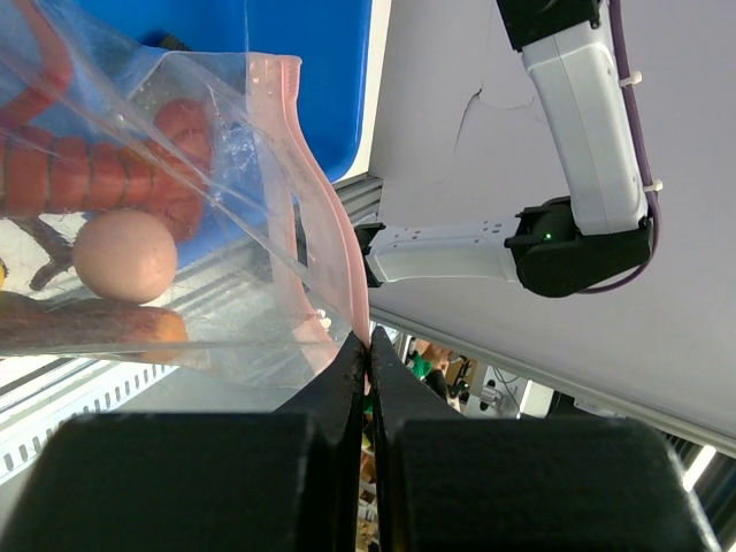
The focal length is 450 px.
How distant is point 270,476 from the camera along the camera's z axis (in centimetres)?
3.1

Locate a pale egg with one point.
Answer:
[124, 255]

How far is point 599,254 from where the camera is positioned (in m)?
0.40

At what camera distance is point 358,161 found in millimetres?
808

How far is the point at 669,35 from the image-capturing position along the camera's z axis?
0.64m

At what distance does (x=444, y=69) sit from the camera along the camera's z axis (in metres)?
0.78

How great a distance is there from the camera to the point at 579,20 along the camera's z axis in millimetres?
301

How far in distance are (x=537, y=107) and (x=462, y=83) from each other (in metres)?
0.13

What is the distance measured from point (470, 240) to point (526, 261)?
7.0cm

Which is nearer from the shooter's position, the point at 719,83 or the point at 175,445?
the point at 175,445

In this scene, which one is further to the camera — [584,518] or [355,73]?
[355,73]

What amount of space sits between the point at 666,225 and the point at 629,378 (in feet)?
1.01

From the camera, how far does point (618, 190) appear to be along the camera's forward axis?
37.0 centimetres

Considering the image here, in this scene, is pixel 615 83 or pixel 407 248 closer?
pixel 615 83

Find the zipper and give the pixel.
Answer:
(332, 240)

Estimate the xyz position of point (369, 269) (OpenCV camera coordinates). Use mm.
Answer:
(-2, -5, 584)

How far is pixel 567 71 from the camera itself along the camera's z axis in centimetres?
32.5

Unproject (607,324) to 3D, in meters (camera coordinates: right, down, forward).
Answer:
(0.442, 0.096, 0.829)

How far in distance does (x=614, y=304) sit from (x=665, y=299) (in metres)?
0.08
